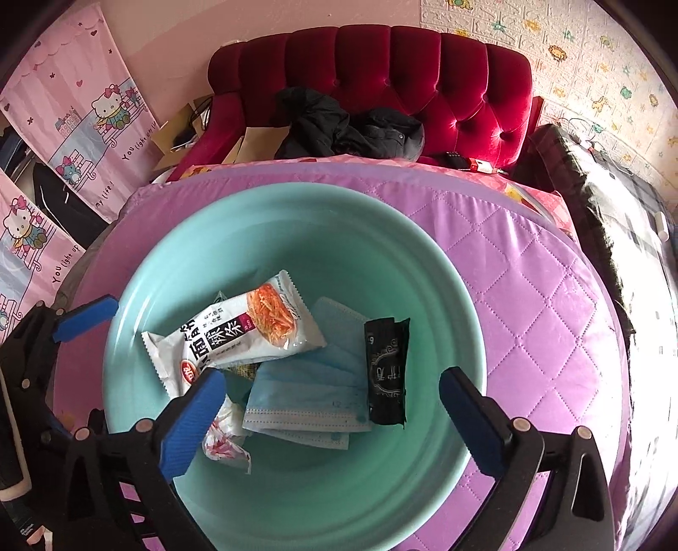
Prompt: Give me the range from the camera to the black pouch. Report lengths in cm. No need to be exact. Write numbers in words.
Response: seventeen centimetres

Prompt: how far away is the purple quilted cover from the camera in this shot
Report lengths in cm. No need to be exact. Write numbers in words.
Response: twenty-four centimetres

